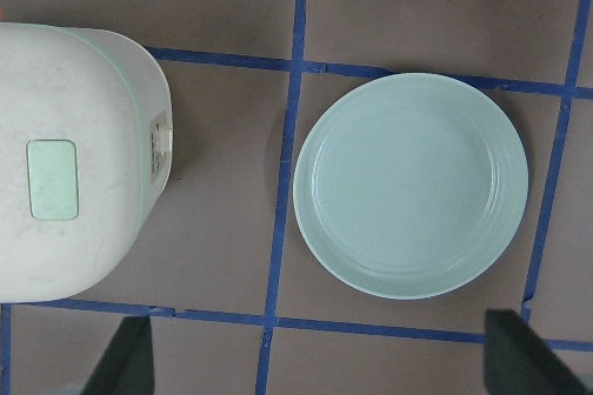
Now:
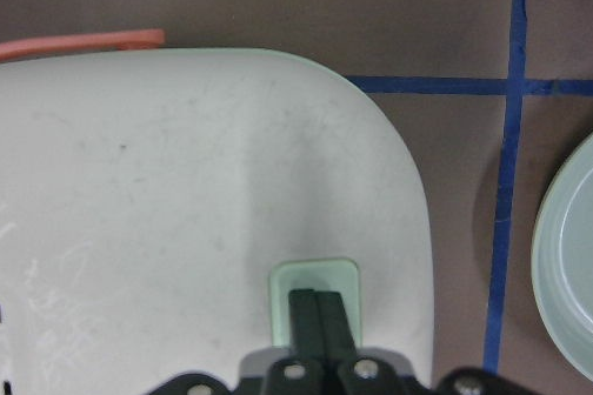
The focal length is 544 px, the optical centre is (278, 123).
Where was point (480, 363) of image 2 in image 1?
[268, 265]
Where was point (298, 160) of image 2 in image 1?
[43, 85]
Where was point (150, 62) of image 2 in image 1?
out of view
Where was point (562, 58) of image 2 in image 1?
[330, 47]
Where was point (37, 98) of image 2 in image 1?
out of view
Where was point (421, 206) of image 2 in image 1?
[121, 118]
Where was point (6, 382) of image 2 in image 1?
out of view
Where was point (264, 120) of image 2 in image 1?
[26, 63]
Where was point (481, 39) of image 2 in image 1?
[272, 30]
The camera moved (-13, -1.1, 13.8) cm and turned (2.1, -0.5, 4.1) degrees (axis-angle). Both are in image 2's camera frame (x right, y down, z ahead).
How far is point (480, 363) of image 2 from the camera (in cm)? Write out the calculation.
Same point in image 1: (268, 265)
Lens distortion: small
Without the rotation = (268, 265) rotated by (-2.1, 0.5, -4.1) degrees = (284, 287)
Shift in x = 284 - 480 = -196 px
Pixels from centre = 284 - 278 = 6 px
Depth = (focal length * move right - pixels from centre * move ahead) / shift = (544 * (-13) - 6 * 13.8) / (-196) = (-7072 - 82.8) / (-196) = -7154.8 / (-196) = 36.5 cm
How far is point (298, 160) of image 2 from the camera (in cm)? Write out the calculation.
Same point in image 1: (43, 85)
Lens distortion: small
Without the rotation = (43, 85) rotated by (-2.1, 0.5, -4.1) degrees = (48, 122)
Shift in x = 48 - 298 = -250 px
Pixels from centre = 48 - 278 = -230 px
Depth = (focal length * move right - pixels from centre * move ahead) / shift = (544 * (-13) - (-230) * 13.8) / (-250) = (-7072 - (-3174)) / (-250) = -3898 / (-250) = 15.6 cm
